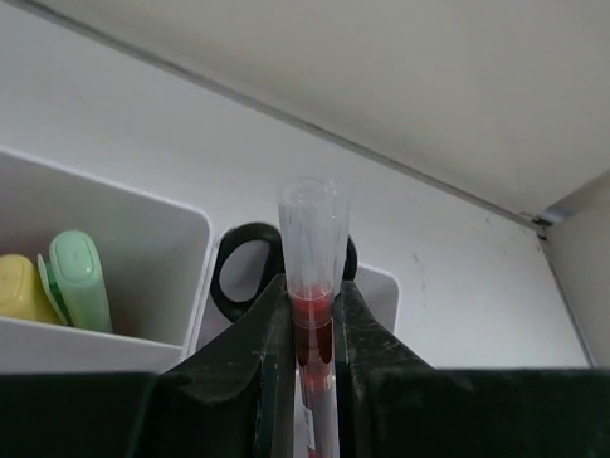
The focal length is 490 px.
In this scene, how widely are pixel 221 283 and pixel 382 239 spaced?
283mm

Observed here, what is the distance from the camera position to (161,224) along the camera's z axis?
0.20 meters

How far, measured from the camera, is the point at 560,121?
545 millimetres

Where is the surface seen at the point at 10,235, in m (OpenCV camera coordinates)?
(-0.108, 0.003, 0.187)

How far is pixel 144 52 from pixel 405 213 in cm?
29.3

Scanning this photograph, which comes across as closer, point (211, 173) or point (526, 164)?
point (211, 173)

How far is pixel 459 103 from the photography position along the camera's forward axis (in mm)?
518

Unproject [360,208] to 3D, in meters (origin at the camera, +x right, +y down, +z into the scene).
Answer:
(0.054, -0.020, 0.479)

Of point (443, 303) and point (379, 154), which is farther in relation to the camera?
point (379, 154)

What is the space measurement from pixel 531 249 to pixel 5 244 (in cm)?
60.9

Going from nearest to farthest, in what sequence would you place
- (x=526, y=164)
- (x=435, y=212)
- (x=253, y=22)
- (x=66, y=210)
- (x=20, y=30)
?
(x=66, y=210)
(x=20, y=30)
(x=253, y=22)
(x=435, y=212)
(x=526, y=164)

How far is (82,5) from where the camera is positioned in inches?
16.38

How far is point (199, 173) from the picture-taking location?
39.0cm

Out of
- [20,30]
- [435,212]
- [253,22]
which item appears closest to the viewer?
[20,30]

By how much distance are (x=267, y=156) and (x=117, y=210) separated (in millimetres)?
265

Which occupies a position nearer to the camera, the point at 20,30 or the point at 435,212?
the point at 20,30

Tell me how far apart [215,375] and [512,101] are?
525 mm

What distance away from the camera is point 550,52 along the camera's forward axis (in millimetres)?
466

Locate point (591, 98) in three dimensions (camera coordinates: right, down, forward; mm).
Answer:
(315, -143, 518)

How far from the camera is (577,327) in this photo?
60.8 centimetres

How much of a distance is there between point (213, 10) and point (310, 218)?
1.226 feet

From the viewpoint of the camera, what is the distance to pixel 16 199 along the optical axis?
17.7 centimetres

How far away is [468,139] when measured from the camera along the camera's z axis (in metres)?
0.56
